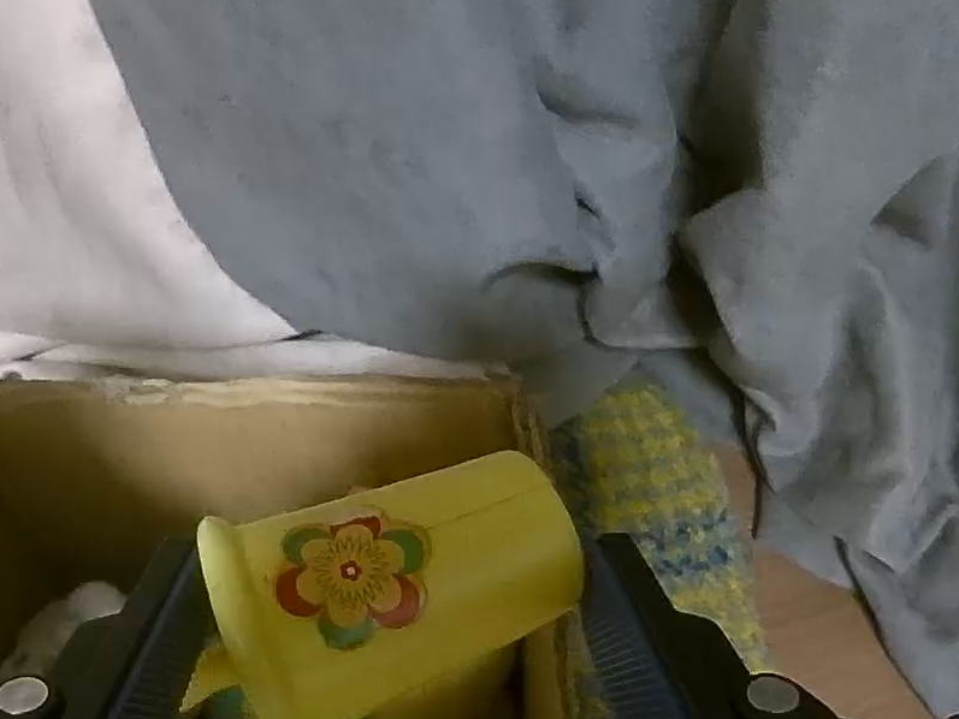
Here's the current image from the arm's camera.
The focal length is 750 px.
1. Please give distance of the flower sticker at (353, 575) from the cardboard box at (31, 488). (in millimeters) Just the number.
235
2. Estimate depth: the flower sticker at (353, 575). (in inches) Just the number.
4.1
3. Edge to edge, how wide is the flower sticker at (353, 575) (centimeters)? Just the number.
2.1
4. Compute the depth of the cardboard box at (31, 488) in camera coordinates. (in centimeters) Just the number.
28.6
